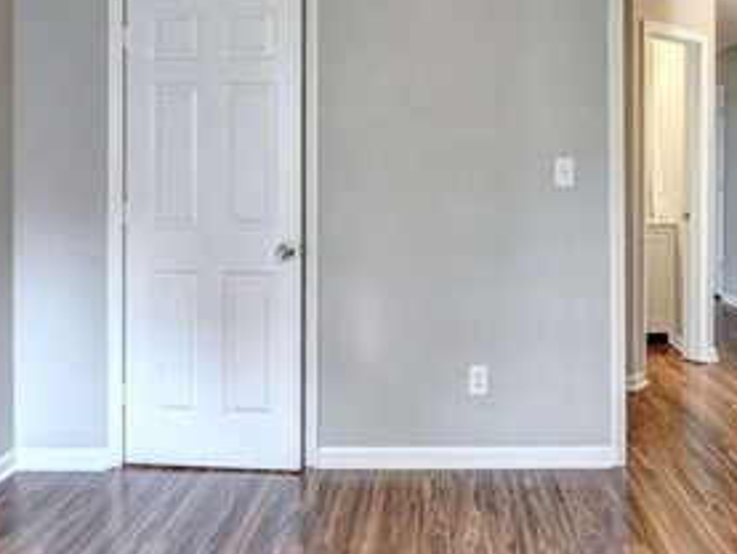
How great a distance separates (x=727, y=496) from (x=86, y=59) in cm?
303

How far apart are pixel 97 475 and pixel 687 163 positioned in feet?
12.4

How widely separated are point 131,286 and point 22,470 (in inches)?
33.8

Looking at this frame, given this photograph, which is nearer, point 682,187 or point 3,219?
point 3,219

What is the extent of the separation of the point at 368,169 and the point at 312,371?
2.79ft

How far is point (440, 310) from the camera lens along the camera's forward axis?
315 cm

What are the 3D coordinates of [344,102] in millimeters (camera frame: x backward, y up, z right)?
(-3066, 720, -93)

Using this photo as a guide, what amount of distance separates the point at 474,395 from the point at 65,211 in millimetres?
1840

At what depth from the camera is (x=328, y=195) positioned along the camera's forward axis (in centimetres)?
312

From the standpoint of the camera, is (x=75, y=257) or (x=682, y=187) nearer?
(x=75, y=257)

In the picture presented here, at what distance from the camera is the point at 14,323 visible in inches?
130

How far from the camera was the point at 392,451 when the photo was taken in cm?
323

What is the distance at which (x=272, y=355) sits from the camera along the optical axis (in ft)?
10.5

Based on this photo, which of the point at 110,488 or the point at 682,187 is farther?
the point at 682,187

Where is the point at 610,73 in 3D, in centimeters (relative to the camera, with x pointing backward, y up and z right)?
(-296, 83, 99)

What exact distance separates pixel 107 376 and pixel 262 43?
4.93 ft

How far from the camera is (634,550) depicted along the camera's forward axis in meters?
2.52

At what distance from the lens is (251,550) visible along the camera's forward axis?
8.64ft

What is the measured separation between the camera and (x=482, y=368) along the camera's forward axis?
10.4 feet

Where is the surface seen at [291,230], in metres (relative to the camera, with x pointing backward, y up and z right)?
(-3.14, 0.20, -0.30)

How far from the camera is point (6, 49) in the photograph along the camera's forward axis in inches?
123
